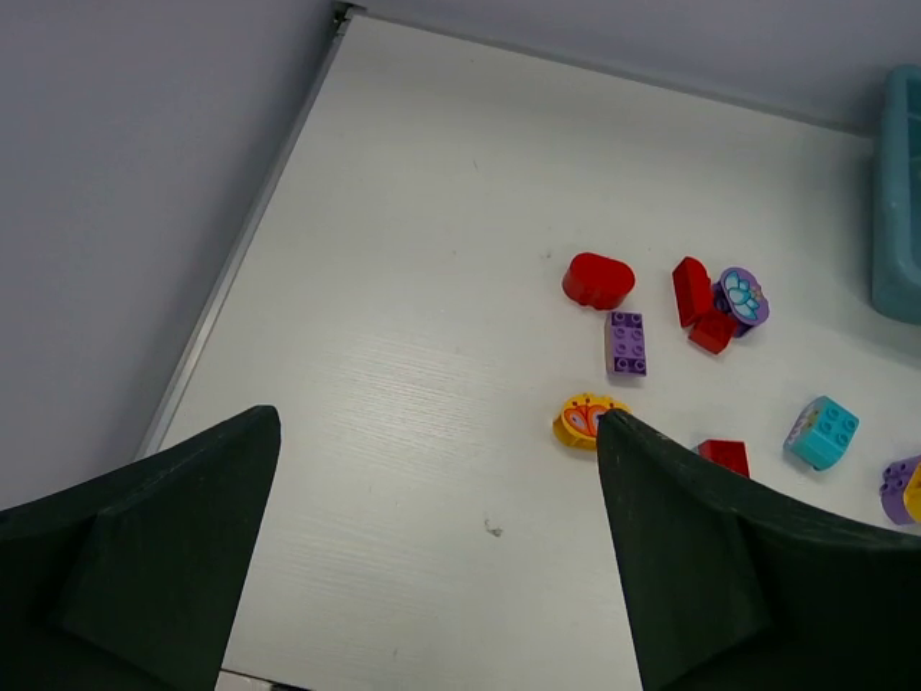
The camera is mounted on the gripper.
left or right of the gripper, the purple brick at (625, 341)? For the purple brick at (625, 341), it's right.
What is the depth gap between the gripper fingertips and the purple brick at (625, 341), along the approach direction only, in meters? Still 0.253 meters.
